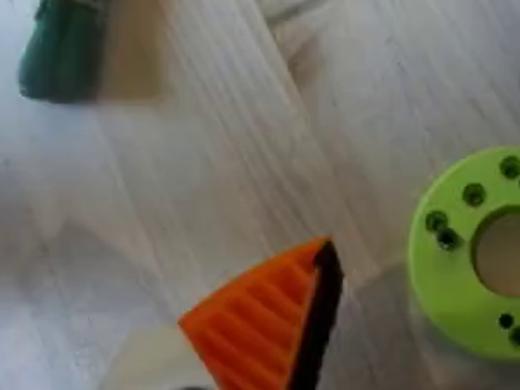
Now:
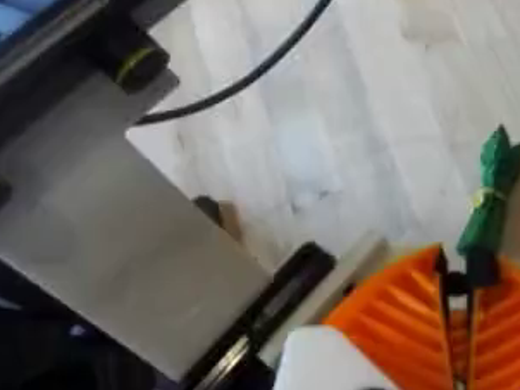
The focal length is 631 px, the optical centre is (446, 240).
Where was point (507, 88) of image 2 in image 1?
out of view
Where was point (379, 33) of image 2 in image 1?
out of view
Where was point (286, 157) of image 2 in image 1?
out of view
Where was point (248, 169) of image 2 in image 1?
out of view
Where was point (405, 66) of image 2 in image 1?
out of view
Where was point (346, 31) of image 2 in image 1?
out of view
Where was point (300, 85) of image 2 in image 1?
out of view
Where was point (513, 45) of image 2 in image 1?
out of view
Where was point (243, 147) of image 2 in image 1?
out of view
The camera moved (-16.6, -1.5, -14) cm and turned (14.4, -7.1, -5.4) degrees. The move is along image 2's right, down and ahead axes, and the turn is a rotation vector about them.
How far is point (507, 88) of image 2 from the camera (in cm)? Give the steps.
In image 1: out of view, so can't triangulate
Estimated depth ≈ 53.5 cm
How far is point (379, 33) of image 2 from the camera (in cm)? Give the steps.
In image 1: out of view, so can't triangulate
Estimated depth ≈ 58.0 cm
